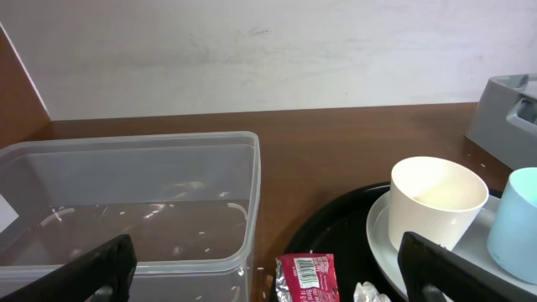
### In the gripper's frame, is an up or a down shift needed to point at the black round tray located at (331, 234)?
down

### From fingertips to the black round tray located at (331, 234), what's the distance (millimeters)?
235 millimeters

